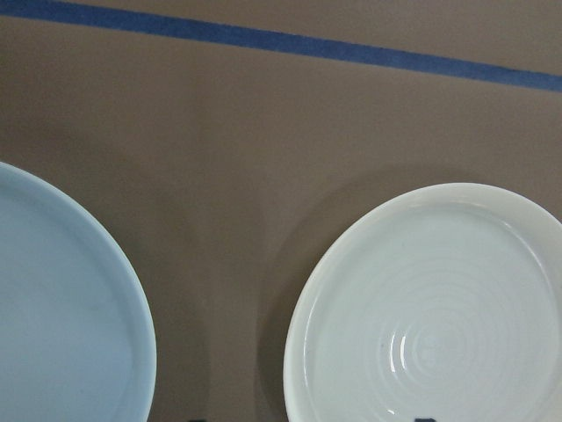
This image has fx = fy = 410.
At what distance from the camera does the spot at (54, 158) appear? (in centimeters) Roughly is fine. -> Looks like 17cm.
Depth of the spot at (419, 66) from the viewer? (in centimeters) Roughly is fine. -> 20cm or so.
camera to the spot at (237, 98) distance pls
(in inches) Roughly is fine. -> Around 7in.
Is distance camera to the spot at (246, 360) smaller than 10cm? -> No.
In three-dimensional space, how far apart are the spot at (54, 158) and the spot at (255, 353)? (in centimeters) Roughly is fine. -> Close to 12cm.
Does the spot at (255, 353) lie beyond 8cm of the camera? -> Yes.
